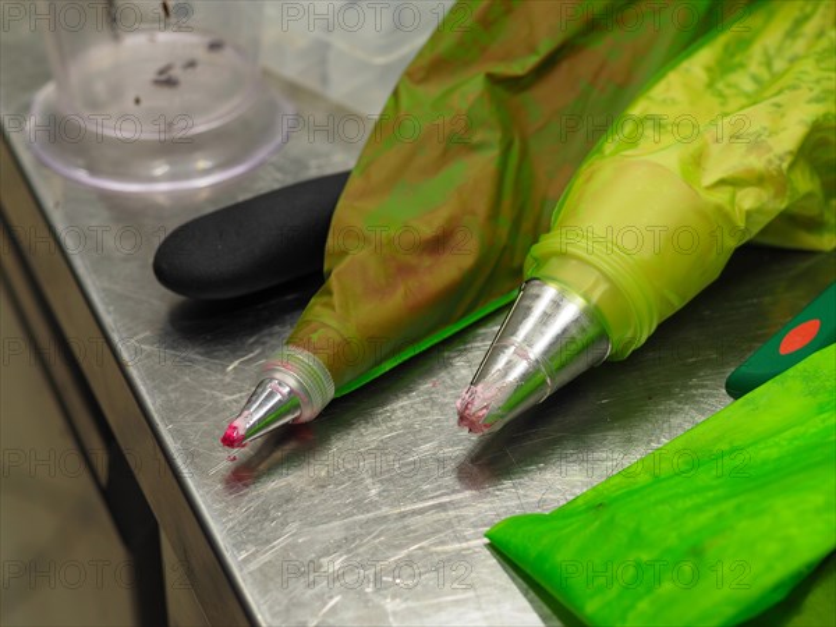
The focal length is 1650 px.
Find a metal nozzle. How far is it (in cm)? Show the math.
Location: (532, 355)
Opposite edges: (464, 425), (584, 303)
Size in the image = sqrt((584 - 464)^2 + (425 - 303)^2) = 171 px
Physical size ≈ 5.1 cm
Distance = focal length * physical size / size in the image = 1650 * 5.1 / 171 = 49.2 cm
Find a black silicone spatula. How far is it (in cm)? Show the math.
Location: (251, 243)
Opposite edges: (159, 280), (344, 186)
Size in the image = sqrt((344 - 159)^2 + (280 - 186)^2) = 208 px
Physical size ≈ 6.8 cm
Distance = focal length * physical size / size in the image = 1650 * 6.8 / 208 = 53.9 cm
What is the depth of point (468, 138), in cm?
54.2
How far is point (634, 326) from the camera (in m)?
0.50
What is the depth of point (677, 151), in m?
0.51
